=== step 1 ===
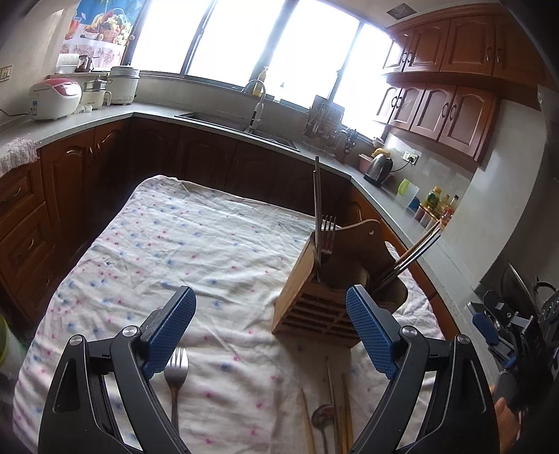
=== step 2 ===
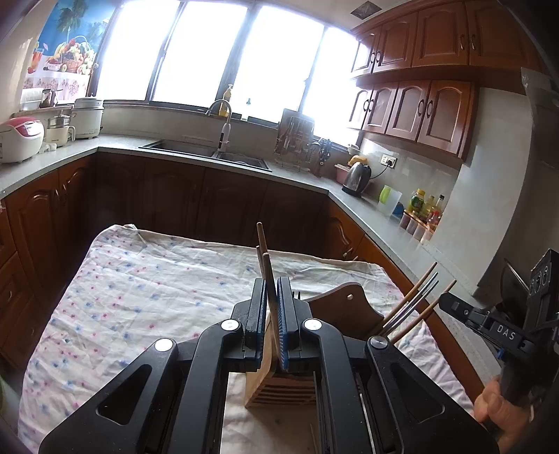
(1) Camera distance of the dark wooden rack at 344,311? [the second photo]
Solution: about 20.5cm
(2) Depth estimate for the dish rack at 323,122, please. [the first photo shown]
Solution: about 141.8cm
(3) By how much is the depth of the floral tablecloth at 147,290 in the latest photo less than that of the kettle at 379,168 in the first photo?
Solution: 95.2cm
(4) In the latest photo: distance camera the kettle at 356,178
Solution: about 129.3cm
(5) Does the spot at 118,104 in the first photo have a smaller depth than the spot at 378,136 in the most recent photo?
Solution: yep
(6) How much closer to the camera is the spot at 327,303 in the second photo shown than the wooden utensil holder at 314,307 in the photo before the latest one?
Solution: 4.8cm
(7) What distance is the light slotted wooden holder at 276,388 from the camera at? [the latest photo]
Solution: about 17.0cm
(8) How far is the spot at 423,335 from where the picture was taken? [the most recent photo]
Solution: about 38.2cm
